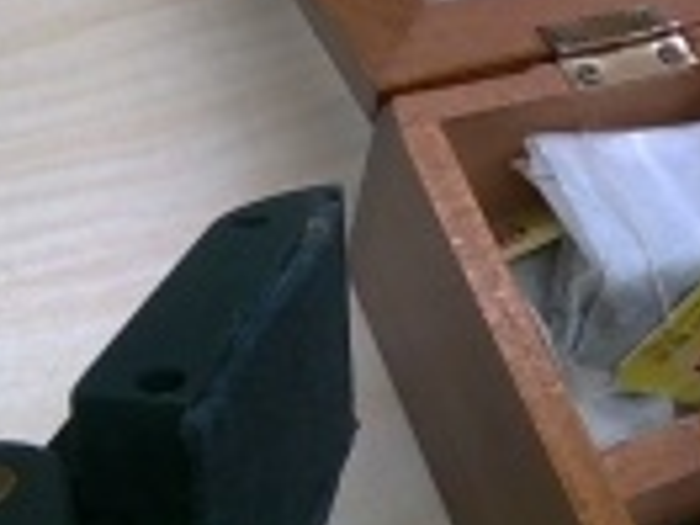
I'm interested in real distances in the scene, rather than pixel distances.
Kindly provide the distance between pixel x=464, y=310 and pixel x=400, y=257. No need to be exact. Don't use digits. two centimetres
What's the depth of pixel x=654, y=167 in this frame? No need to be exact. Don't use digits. eighteen centimetres
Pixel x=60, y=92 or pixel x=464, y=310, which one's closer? pixel x=464, y=310
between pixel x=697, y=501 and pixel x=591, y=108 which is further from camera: pixel x=591, y=108
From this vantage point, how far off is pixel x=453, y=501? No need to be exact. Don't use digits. nineteen centimetres
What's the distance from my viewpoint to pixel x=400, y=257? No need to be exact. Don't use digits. eighteen centimetres
